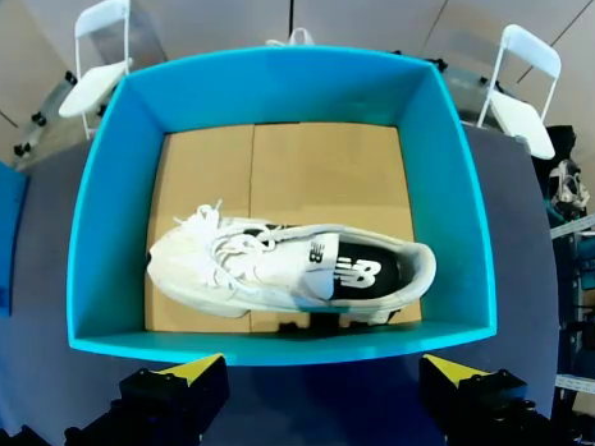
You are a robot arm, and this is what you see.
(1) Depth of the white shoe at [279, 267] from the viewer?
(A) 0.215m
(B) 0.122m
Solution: A
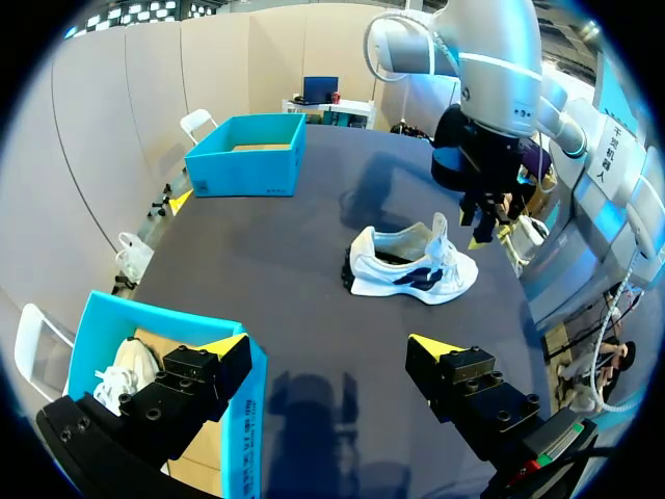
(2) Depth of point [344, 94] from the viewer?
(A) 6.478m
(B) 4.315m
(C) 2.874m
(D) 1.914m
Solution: D
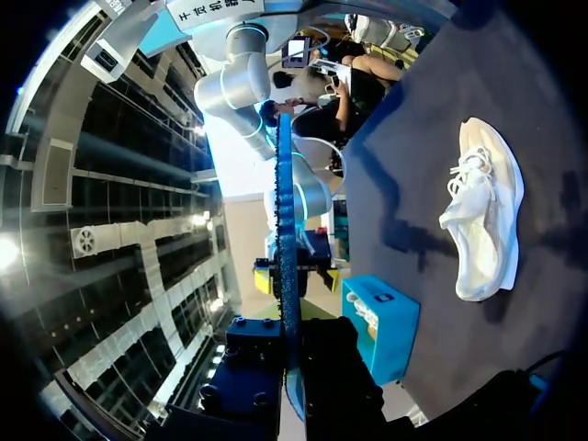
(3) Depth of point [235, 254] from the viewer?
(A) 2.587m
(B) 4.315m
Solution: A
